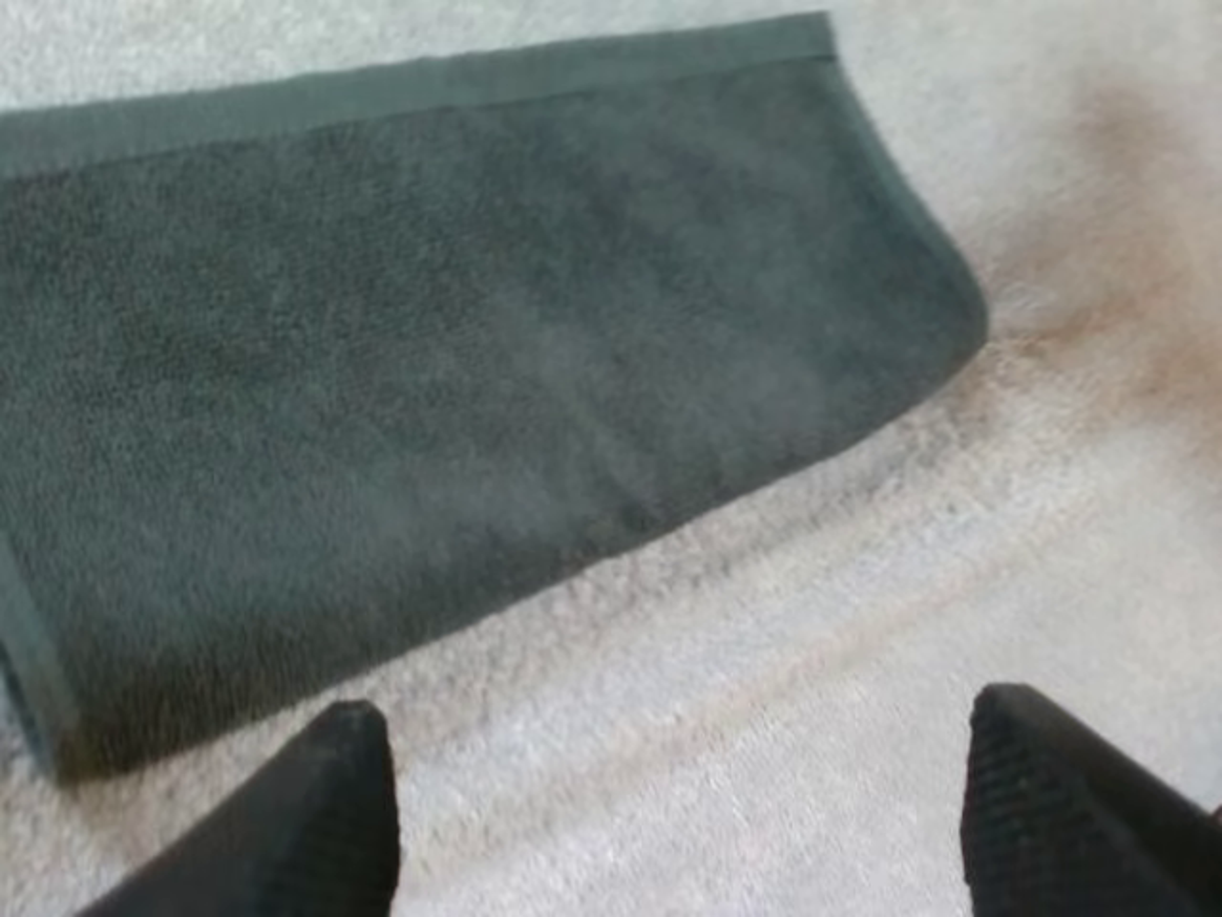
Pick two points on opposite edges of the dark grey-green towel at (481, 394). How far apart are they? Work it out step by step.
Actual size: about 14.5 cm
Opposite edges: (438, 61), (508, 603)
Size in pixels = sqrt((508 - 438)^2 + (603 - 61)^2) = 547 px
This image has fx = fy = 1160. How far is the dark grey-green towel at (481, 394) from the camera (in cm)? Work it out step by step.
Depth = focal length * actual size / size in pixels = 1160 * 14.5 / 547 = 30.7 cm
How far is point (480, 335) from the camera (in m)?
0.307
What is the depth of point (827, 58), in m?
0.395
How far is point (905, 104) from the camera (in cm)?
41.4
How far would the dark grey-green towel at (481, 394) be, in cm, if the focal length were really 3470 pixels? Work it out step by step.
Depth = focal length * actual size / size in pixels = 3470 * 14.5 / 547 = 92.0 cm
